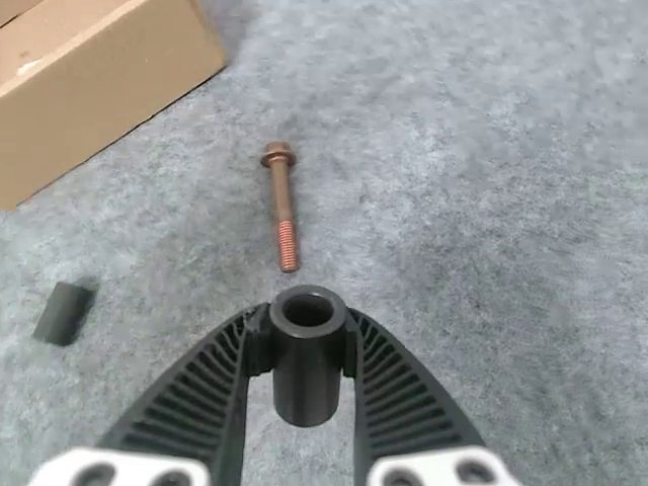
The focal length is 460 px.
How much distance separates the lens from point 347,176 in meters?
0.25

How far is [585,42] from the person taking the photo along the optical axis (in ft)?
0.83

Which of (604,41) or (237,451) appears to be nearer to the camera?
(237,451)

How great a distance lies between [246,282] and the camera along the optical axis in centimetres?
24.3

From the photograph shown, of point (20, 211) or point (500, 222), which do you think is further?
point (20, 211)

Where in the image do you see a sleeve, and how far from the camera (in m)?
(303, 389), 0.123 m

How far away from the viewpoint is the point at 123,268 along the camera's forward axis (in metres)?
0.26

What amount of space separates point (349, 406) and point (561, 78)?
20.2cm

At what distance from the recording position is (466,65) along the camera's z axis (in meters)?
0.26

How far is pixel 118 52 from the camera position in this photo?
0.26m

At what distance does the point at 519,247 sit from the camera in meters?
0.22

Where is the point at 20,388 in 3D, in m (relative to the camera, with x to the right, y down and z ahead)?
(-0.161, 0.081, 0.248)

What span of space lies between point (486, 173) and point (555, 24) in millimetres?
102

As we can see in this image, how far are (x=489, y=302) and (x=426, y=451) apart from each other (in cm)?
14.4

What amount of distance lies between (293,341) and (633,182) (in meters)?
0.20

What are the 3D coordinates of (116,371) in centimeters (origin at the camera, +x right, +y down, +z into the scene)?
(-10.5, 7.0, 24.0)

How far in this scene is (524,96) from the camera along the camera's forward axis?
0.812 ft

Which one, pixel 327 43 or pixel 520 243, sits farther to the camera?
pixel 327 43
